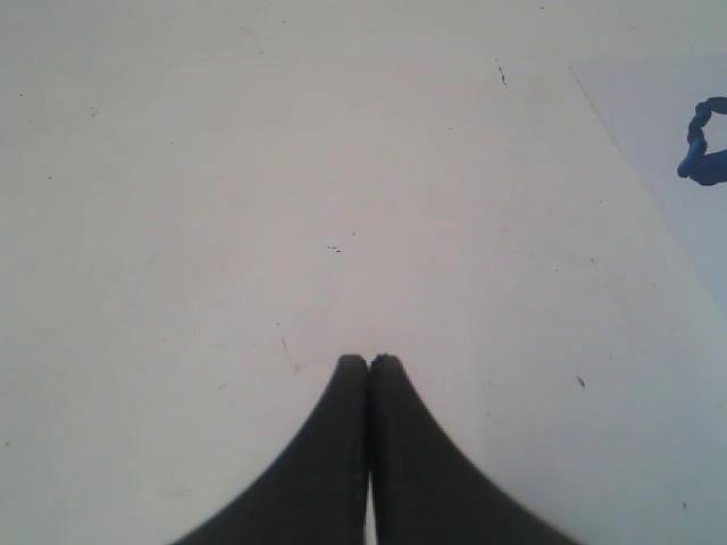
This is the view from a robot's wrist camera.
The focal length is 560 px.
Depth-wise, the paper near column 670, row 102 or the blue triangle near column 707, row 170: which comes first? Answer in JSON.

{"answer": "blue triangle"}

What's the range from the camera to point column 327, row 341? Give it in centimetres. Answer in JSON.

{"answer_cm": 28.3}

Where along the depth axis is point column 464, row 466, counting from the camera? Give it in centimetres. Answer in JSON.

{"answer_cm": 7.8}

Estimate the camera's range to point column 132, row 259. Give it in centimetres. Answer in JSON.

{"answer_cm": 33.1}

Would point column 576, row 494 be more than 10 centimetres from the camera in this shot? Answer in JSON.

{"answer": true}

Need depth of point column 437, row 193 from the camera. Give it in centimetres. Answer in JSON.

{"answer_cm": 35.2}

